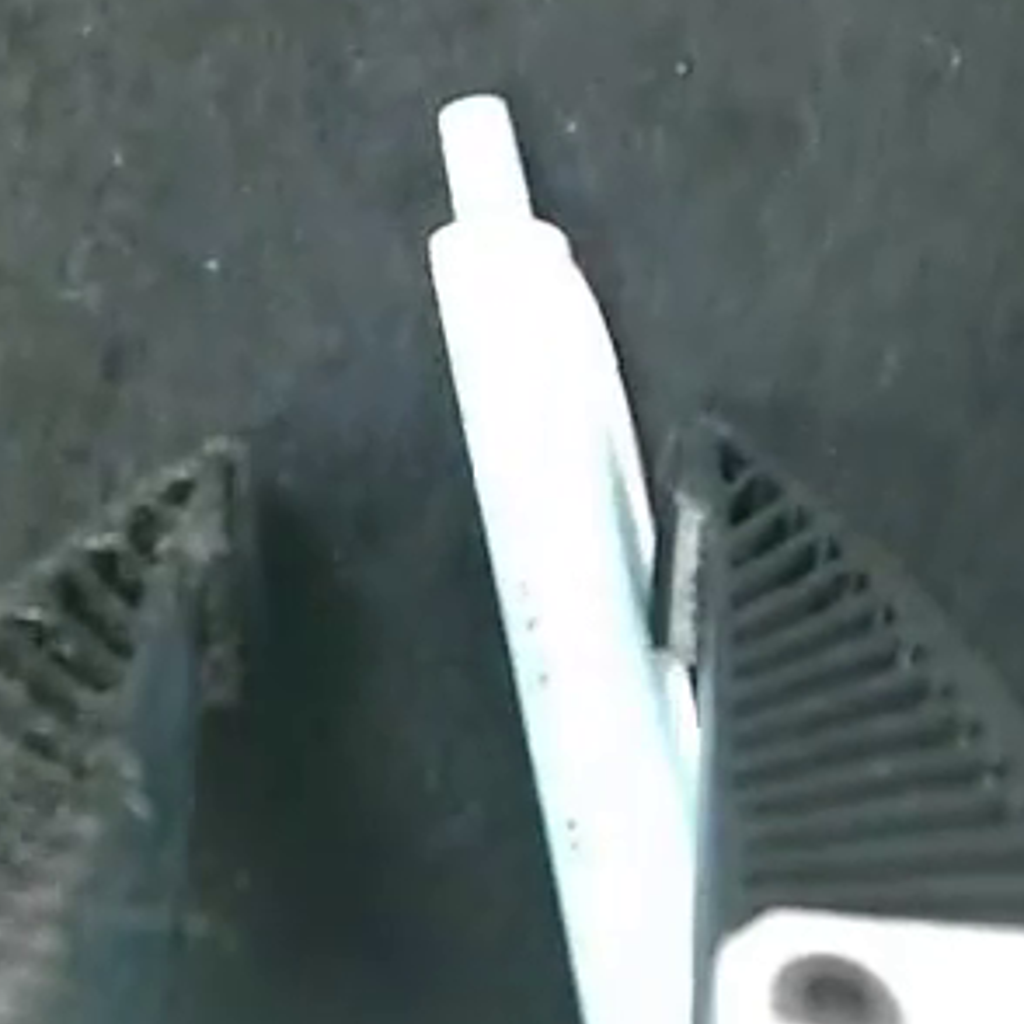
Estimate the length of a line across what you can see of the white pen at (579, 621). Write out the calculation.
Actual size ≈ 1.2 cm
Opposite edges: (507, 636), (650, 607)
Size in pixels = √((650 − 507)² + (636 − 607)²) = 146 px
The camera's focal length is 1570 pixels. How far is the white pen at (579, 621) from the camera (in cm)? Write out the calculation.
Distance = focal length × actual size ÷ size in pixels = 1570 × 1.2 ÷ 146 = 12.9 cm
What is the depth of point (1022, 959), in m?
0.079
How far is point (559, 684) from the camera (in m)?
0.123
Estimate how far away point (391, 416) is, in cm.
13.0
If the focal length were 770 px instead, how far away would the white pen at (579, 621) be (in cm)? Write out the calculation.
Distance = focal length × actual size ÷ size in pixels = 770 × 1.2 ÷ 146 = 6.3 cm
